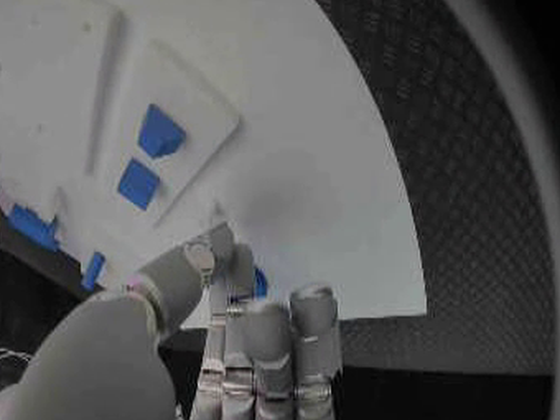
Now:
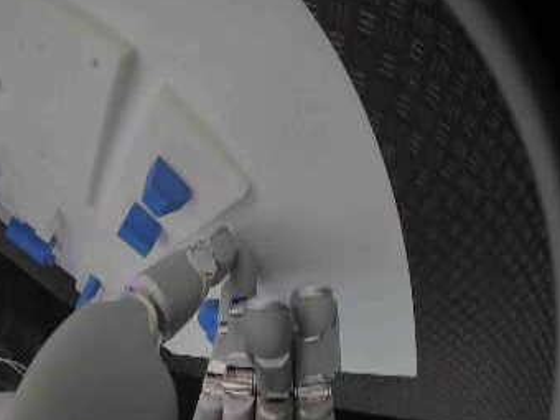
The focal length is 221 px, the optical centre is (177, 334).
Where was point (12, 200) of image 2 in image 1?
[13, 185]
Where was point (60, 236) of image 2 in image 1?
[61, 215]
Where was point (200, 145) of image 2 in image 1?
[189, 86]
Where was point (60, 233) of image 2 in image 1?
[61, 212]
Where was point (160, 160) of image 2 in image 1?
[153, 107]
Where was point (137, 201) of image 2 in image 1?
[134, 155]
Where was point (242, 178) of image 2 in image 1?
[233, 113]
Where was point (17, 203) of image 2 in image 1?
[18, 188]
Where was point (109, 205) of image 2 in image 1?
[107, 168]
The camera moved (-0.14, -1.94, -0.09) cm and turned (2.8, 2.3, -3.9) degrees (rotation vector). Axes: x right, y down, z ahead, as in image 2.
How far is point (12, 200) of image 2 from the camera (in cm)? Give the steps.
In image 1: (13, 185)
Lens distortion: too large to triangulate
Depth ≈ 18.0 cm
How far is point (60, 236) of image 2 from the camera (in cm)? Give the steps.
In image 1: (61, 215)
Lens distortion: too large to triangulate
Depth ≈ 23.8 cm
